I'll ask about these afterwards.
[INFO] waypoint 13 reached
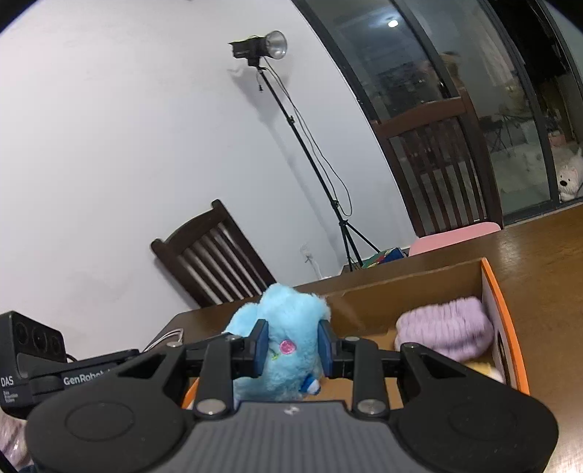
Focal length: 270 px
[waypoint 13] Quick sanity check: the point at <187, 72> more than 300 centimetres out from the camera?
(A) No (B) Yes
A

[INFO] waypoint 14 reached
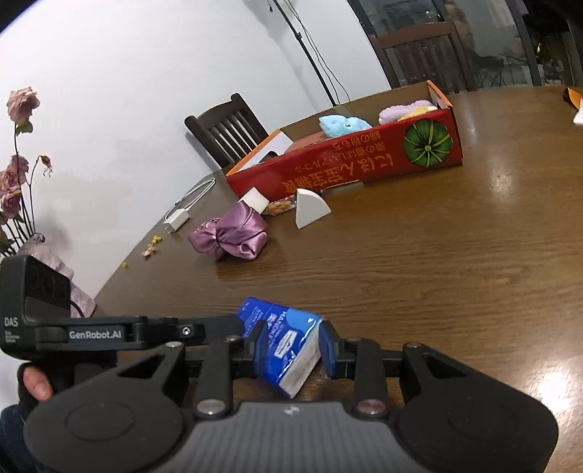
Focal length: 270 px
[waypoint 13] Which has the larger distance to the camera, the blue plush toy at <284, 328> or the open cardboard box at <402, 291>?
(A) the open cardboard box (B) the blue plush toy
A

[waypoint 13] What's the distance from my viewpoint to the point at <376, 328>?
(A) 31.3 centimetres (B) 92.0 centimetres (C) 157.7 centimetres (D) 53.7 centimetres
A

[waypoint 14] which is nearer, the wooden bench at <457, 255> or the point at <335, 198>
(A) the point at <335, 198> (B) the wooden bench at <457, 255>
B

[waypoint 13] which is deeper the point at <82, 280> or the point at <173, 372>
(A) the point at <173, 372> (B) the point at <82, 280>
B

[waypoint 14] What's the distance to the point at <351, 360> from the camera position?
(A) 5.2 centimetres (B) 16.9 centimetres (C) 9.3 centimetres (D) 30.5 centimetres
C

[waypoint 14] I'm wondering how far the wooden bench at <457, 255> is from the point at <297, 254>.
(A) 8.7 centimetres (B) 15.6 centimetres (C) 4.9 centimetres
B

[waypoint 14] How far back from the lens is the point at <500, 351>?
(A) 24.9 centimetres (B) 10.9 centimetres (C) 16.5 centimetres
B

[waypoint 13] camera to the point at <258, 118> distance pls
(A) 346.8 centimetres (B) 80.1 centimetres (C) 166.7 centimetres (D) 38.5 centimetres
C

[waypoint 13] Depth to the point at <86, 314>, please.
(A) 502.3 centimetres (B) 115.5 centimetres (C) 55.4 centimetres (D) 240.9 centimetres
C

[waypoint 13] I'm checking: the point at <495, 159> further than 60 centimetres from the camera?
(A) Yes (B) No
A

